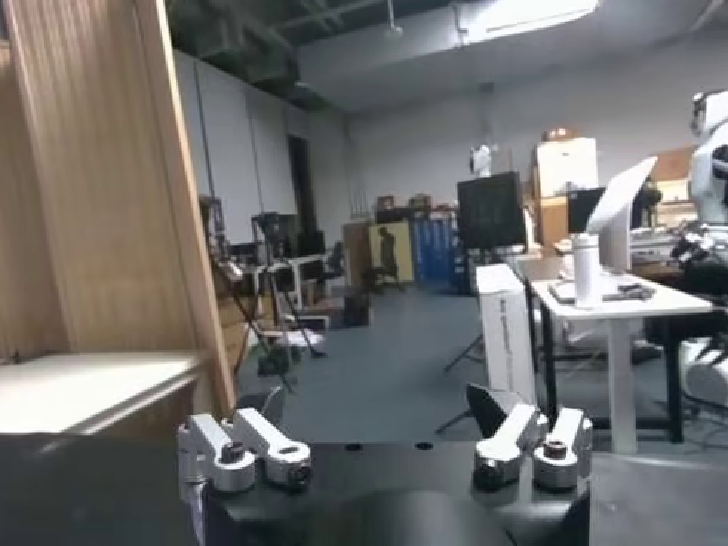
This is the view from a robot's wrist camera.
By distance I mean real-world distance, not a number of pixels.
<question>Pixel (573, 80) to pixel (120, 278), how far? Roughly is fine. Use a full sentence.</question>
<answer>In the real scene, pixel (573, 80) and pixel (120, 278) are separated by 8.4m, point to point.</answer>
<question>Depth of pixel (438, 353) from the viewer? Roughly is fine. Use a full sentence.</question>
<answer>The depth at pixel (438, 353) is 4.0m.</answer>
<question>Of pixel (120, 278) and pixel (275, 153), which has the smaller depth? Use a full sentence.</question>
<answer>Of pixel (120, 278) and pixel (275, 153), the camera is closer to pixel (120, 278).</answer>
